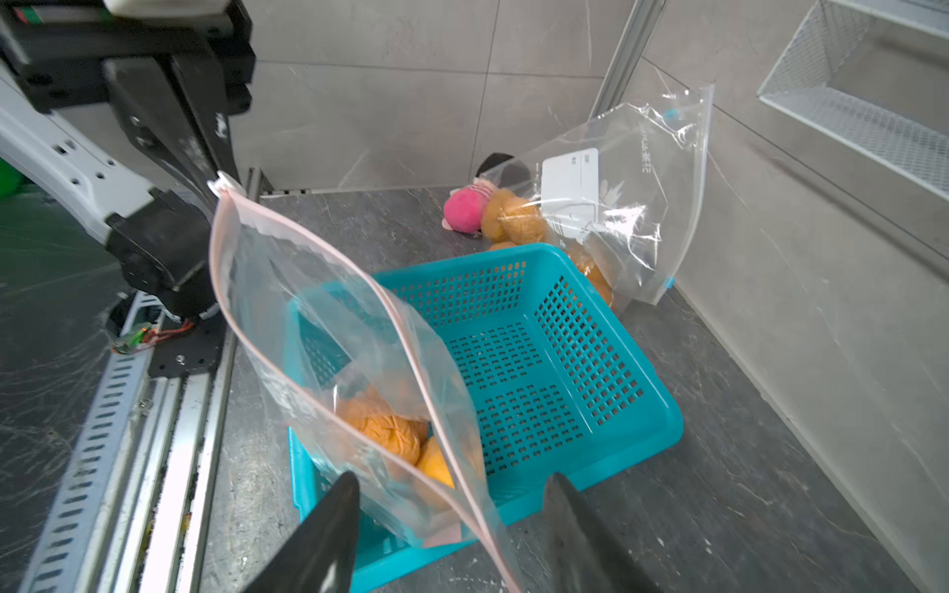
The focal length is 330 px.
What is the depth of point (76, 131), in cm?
33.0
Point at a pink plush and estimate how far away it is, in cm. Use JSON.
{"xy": [466, 204], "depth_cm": 56.1}
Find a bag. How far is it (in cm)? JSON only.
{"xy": [604, 192], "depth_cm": 43.1}
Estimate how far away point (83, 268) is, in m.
0.460
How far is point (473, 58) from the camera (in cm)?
60.7
